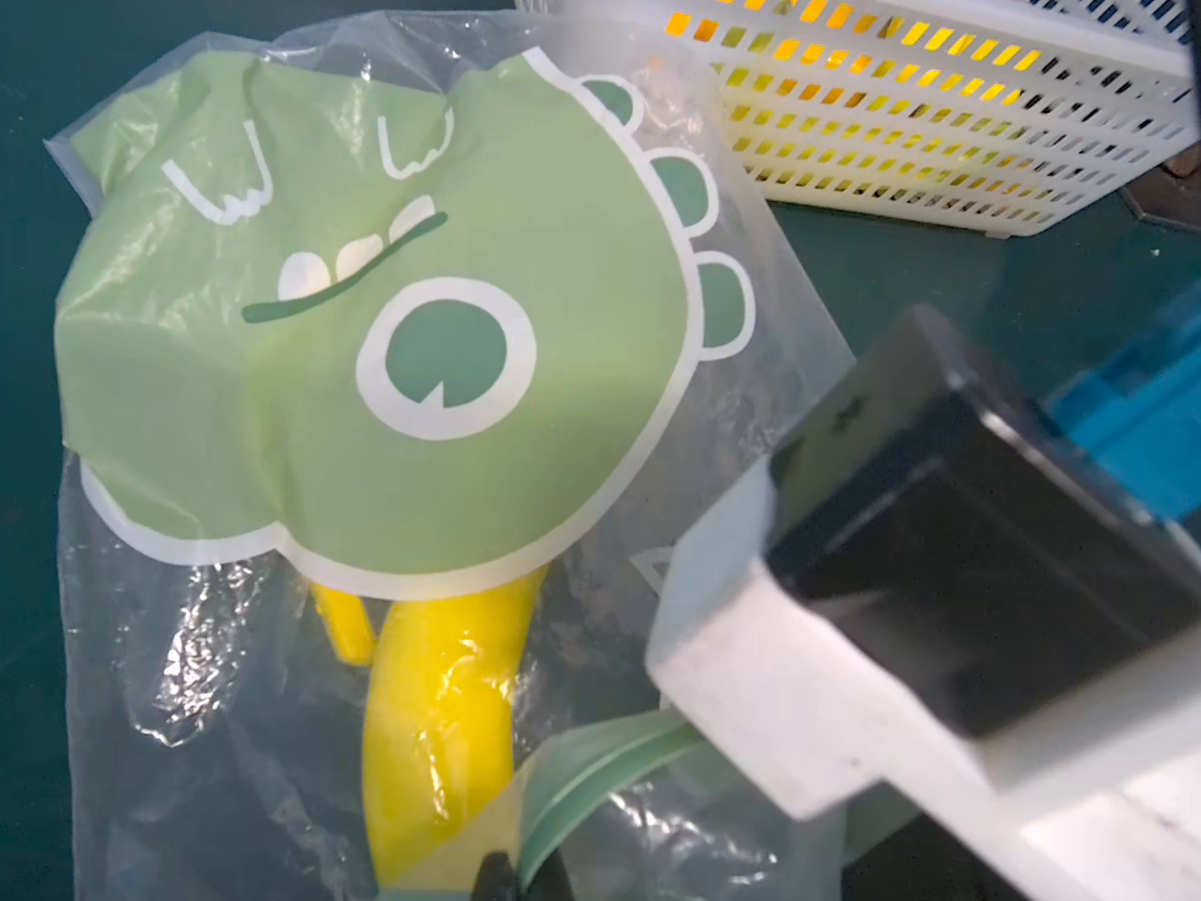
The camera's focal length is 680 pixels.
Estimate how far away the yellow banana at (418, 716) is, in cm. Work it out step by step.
Physical span ≈ 3.0 cm
Opposite edges: (367, 708), (513, 733)
Span in pixels = √((513 − 367)² + (733 − 708)²) = 148 px
Depth = focal length × physical span ÷ span in pixels = 680 × 3.0 ÷ 148 = 13.8 cm
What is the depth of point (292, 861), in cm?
14.6
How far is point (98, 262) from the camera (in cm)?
16.9
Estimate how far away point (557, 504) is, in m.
0.153
